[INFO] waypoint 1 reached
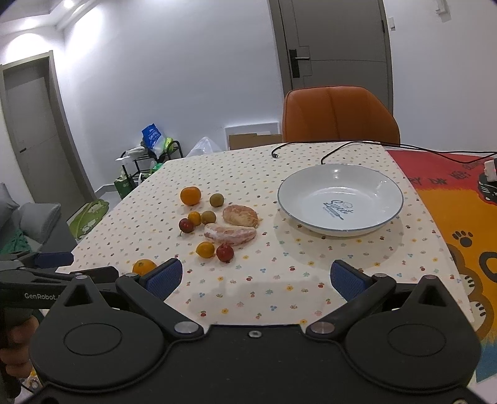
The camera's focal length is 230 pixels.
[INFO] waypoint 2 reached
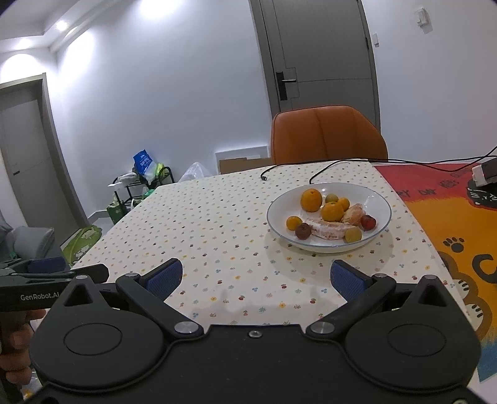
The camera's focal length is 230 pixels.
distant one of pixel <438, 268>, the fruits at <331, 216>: the fruits at <331, 216>
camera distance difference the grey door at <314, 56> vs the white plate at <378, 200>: 1.118 m
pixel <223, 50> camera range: 1.548 m
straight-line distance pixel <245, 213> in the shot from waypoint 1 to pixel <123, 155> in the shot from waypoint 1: 2.137 m
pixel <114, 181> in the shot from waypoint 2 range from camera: 2.033 m
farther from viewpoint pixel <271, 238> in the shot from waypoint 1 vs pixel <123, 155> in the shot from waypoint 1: pixel <123, 155> in the shot from waypoint 1
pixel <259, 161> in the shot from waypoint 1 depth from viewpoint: 0.611 m
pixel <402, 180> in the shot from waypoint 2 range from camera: 0.502 m
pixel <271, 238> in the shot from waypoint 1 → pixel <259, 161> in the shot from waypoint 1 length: 0.314 m
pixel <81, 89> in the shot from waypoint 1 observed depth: 1.848 m
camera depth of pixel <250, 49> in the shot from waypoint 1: 1.513 m
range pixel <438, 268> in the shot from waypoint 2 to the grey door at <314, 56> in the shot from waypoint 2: 1.771 m
